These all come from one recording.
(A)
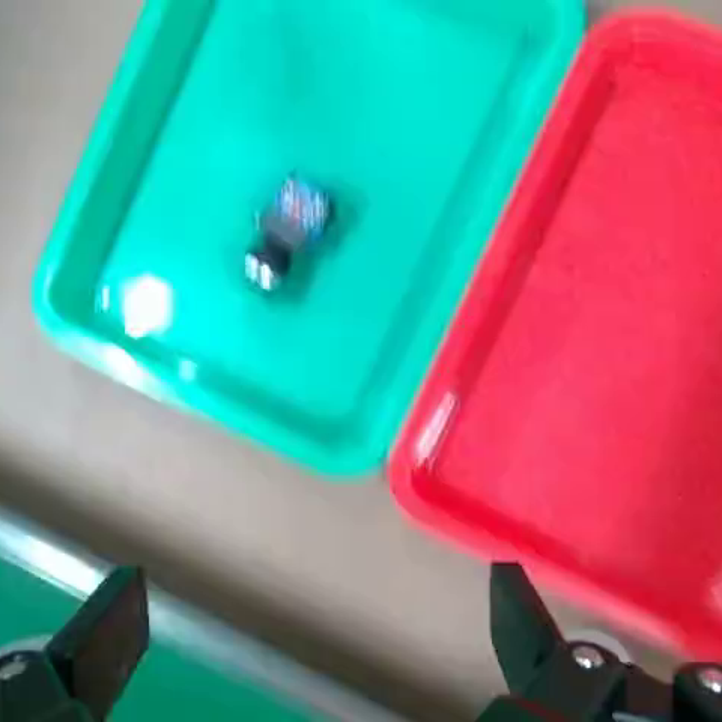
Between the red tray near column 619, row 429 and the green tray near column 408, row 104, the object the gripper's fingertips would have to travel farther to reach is the green tray.
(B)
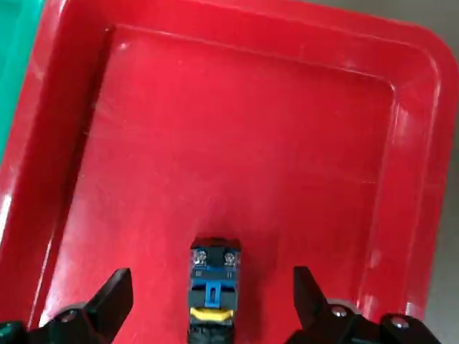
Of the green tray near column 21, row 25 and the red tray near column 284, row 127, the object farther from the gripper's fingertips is the green tray.
